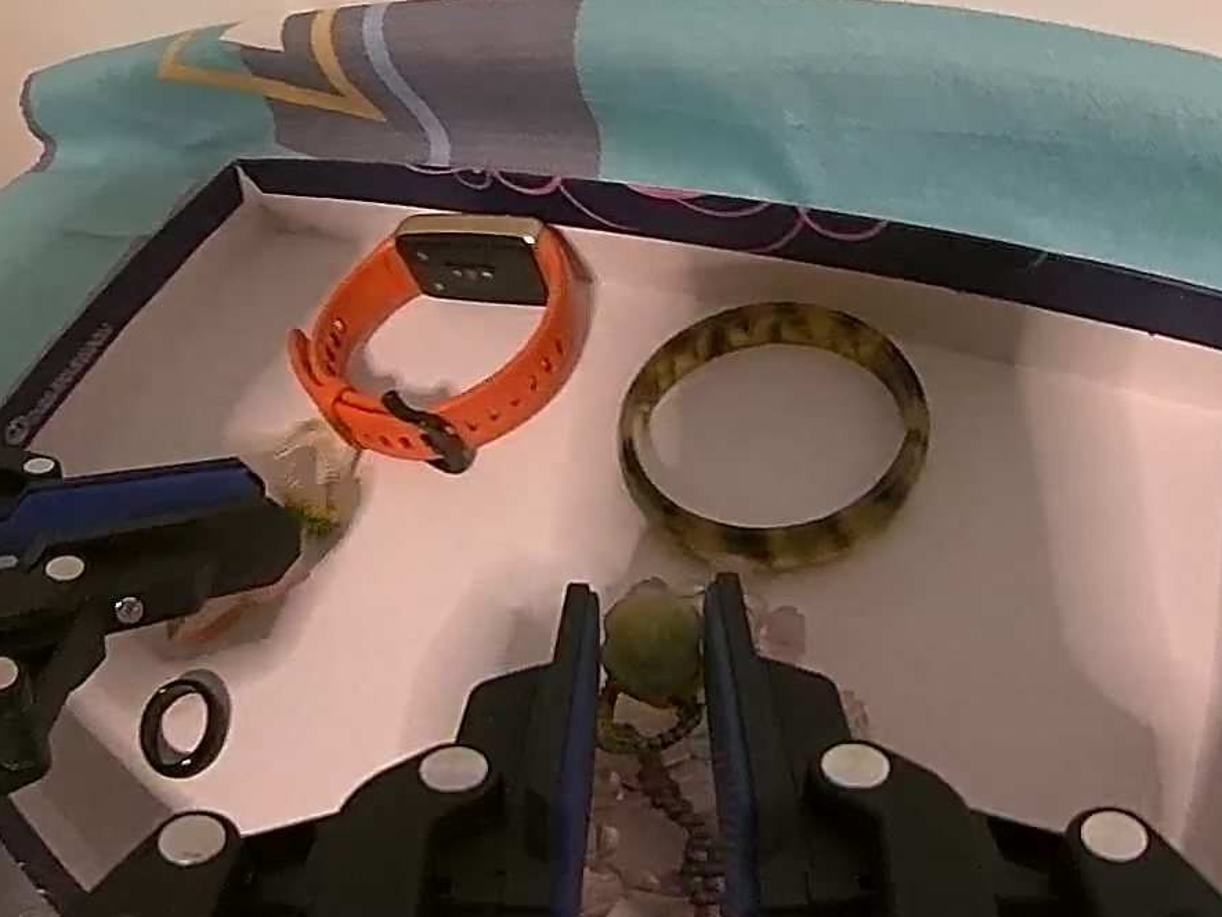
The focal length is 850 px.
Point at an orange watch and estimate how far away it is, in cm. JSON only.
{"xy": [443, 252], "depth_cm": 20.3}
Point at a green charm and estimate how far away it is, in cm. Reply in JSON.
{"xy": [650, 632], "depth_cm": 12.3}
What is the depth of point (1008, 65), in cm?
18.8
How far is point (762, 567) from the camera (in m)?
0.148
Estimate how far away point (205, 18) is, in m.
0.333
